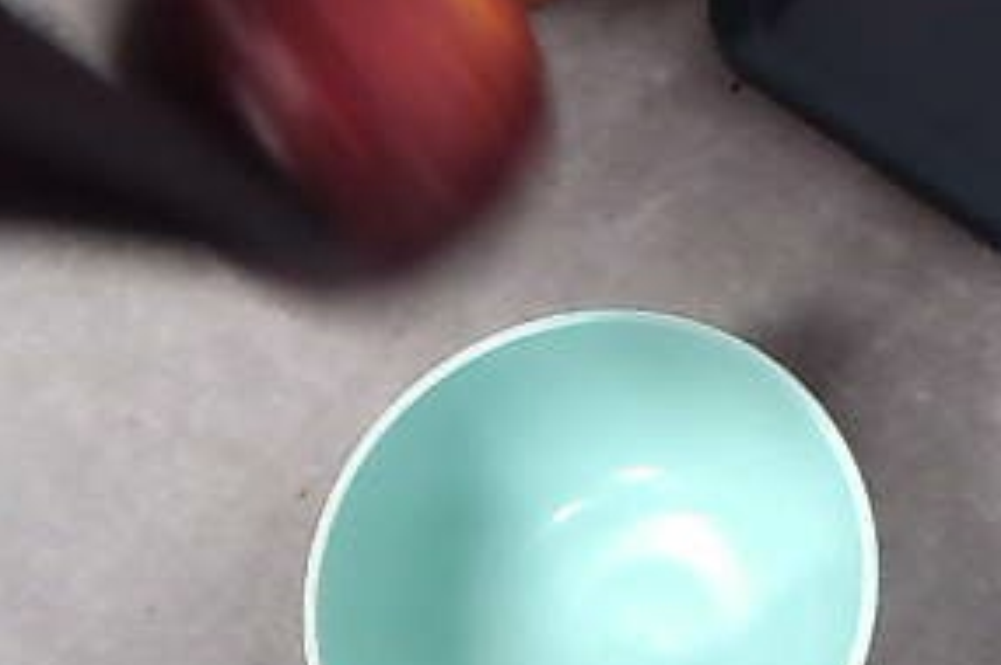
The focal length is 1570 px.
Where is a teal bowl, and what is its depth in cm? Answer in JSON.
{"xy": [589, 575], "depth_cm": 37.6}
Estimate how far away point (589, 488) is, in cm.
37.8
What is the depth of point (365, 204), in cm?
18.4
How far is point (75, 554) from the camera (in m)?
0.427
